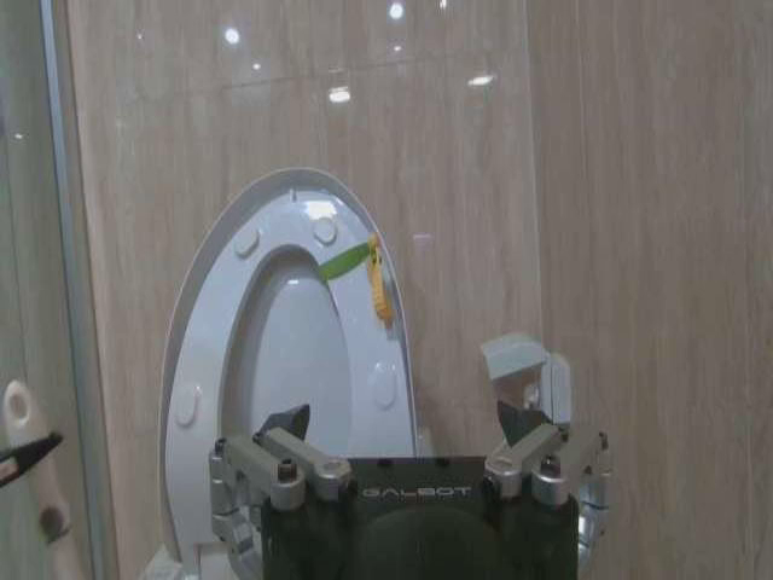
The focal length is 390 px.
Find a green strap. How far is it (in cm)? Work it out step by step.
Position in the image: (347, 260)
Opposite edges: (321, 276), (369, 248)
Size in the image = √((369 - 321)² + (276 - 248)²) = 56 px
Actual size ≈ 8.2 cm
Distance from the camera = focal length × actual size / size in the image = 390 × 8.2 / 56 = 57.1 cm
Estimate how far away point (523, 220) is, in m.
0.88
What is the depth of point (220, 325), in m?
0.62
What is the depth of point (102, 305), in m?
0.94
